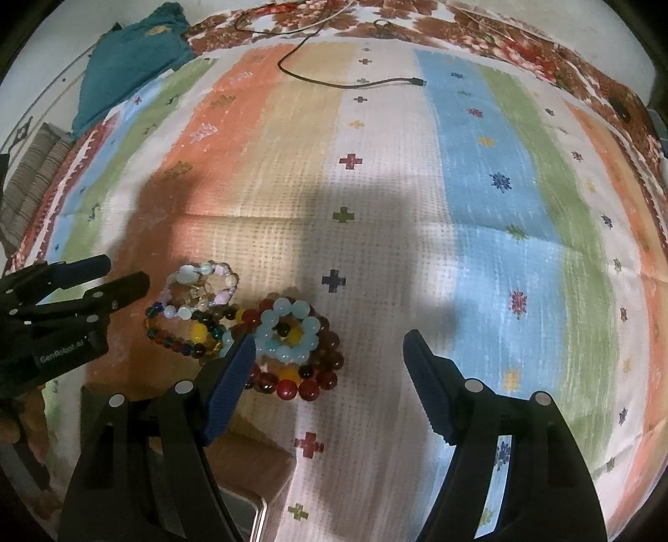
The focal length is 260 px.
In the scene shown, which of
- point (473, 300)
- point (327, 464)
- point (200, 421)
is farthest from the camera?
point (473, 300)

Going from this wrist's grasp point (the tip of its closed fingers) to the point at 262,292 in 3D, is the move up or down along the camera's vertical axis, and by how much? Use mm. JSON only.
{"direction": "up", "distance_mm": 23}

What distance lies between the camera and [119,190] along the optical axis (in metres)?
0.230

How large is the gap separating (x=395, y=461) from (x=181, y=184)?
304 mm

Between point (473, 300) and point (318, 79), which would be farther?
point (318, 79)

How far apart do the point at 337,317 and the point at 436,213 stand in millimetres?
108

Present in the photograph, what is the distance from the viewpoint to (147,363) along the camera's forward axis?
0.159 m

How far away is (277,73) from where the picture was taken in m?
0.286

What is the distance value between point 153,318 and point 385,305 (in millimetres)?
183

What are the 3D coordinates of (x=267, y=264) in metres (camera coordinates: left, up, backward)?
(0.048, 0.006, -0.184)

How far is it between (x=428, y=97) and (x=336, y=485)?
0.389 meters

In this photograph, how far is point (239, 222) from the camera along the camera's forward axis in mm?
198

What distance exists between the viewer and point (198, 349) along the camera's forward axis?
0.157 meters

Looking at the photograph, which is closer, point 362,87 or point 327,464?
point 327,464

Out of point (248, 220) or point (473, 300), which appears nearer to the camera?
point (473, 300)

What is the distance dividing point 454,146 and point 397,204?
102 mm

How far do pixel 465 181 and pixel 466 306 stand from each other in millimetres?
112

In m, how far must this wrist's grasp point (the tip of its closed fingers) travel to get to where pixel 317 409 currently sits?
0.055

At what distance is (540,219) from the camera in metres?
0.174

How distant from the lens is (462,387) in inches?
2.85

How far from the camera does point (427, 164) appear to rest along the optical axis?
0.203m

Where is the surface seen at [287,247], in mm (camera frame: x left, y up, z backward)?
(33, 19, -186)

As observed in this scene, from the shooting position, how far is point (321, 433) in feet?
0.462

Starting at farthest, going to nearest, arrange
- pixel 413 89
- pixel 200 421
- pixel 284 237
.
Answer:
1. pixel 413 89
2. pixel 284 237
3. pixel 200 421

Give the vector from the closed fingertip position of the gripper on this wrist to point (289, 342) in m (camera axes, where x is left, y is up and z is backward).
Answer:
(0.029, -0.008, -0.031)

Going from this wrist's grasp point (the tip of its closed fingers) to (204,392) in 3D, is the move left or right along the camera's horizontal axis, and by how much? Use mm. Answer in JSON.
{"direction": "left", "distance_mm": 44}

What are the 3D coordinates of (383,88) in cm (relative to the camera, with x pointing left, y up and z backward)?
(-6.2, 23.1, -25.5)
